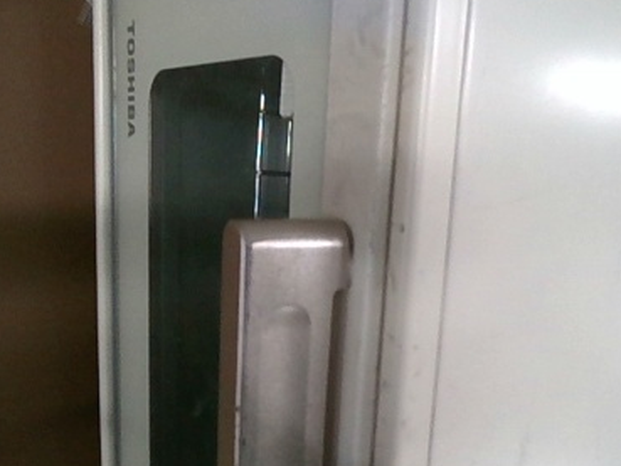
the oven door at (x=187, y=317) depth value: 22 centimeters
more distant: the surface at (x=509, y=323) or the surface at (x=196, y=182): The surface at (x=196, y=182)
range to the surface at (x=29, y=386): 30 centimeters
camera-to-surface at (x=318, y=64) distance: 16 centimeters
